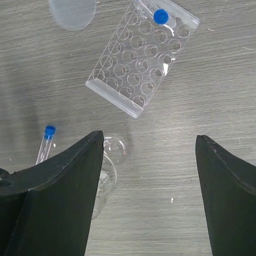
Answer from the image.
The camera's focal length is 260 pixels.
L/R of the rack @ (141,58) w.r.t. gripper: left
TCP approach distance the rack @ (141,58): 6.8 inches
